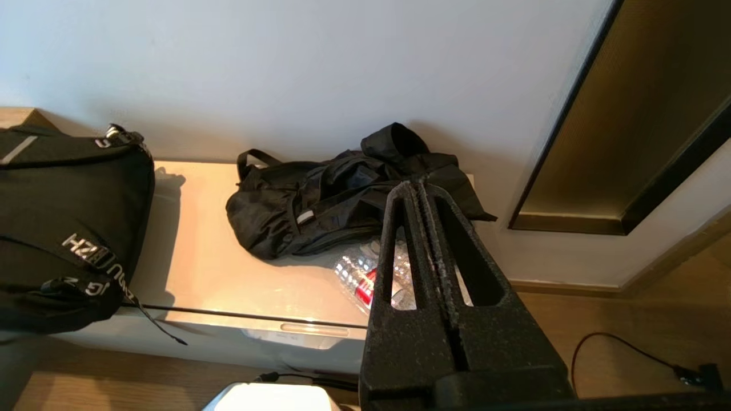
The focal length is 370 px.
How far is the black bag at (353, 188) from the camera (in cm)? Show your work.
True size ~ 45.5 cm
Edge pixels: (227, 212), (459, 169)
Apparent size = sqrt((459 - 227)**2 + (212 - 169)**2) = 236 px
Distance from the camera = focal length * true size / apparent size = 370 * 45.5 / 236 = 71.3 cm
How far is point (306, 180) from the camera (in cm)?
73.8
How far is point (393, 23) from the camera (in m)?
0.547
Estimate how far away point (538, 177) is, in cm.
83.2
